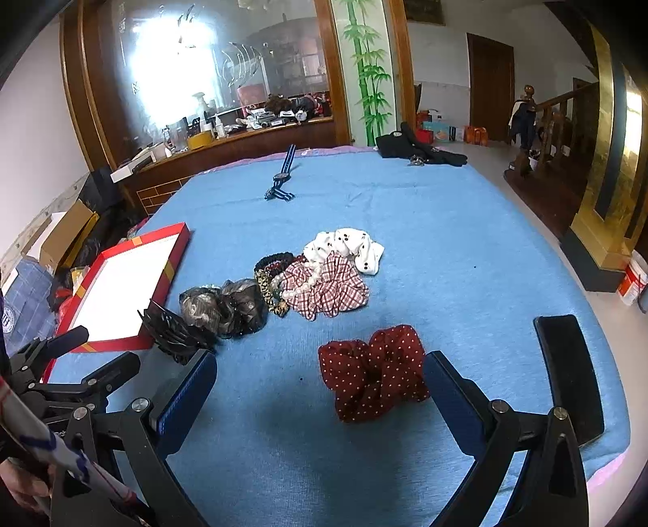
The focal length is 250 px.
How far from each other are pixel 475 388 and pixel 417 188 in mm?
477

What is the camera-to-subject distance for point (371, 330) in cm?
24.9

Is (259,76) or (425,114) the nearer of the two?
(259,76)

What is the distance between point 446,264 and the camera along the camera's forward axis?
0.299 m

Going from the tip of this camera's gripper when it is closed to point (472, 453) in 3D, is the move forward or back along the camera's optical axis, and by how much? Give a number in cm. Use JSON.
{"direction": "back", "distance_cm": 7.5}

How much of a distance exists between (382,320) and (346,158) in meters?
0.539

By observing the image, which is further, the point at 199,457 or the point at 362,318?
the point at 362,318

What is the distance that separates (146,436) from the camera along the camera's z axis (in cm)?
4.7

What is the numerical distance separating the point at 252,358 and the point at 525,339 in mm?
301

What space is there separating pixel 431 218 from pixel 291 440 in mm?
378

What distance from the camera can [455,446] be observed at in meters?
0.149

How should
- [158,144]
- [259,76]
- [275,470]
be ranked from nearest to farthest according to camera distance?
[275,470]
[259,76]
[158,144]

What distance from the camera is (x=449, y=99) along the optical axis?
9.292ft

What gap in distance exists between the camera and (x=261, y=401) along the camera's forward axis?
8.24 inches

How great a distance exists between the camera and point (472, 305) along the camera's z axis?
24.6cm

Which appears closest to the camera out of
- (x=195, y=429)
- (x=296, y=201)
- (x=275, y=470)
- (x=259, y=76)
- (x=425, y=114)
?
(x=275, y=470)

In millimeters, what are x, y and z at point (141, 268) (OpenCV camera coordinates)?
(-339, -22, 385)

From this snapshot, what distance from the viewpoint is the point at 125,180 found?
987 millimetres

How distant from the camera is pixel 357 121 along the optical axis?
0.880 metres

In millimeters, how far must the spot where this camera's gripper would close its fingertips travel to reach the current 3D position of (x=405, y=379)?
89

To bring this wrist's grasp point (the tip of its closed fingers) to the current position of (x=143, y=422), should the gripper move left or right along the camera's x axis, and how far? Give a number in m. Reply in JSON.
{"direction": "left", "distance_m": 0.056}

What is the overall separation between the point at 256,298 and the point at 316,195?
0.983 feet

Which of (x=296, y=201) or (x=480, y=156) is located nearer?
(x=296, y=201)

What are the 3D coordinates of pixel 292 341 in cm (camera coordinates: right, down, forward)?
(-2.8, 6.4, 25.3)

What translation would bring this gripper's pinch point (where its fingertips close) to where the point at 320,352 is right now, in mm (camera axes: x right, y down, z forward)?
(-1, 28, 85)

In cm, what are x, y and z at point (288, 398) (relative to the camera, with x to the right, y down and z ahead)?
(-2.9, 10.8, 20.9)

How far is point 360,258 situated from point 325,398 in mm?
154
